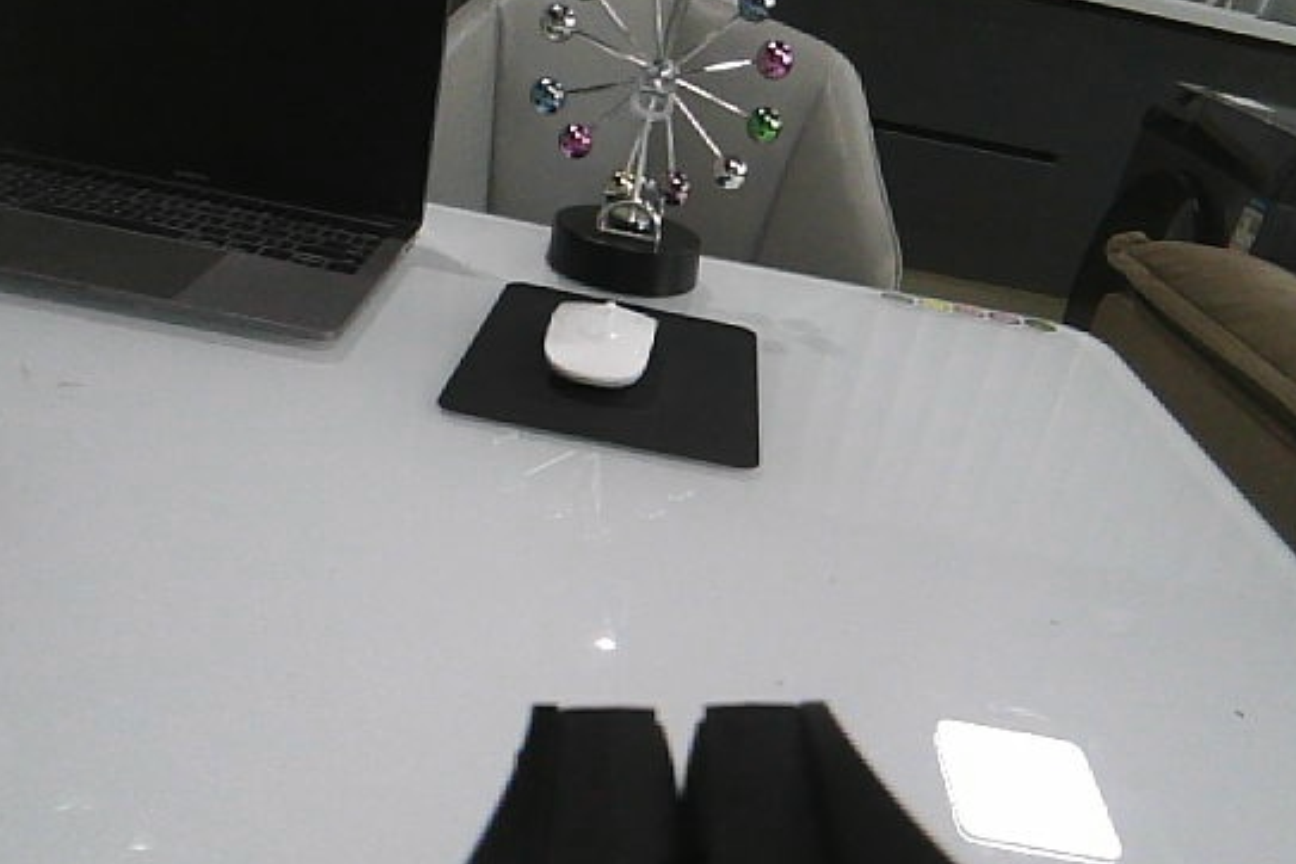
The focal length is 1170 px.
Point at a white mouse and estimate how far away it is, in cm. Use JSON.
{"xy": [597, 337], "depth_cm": 64.0}
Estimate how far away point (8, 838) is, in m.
0.31
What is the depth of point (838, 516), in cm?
55.9
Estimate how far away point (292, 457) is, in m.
0.51
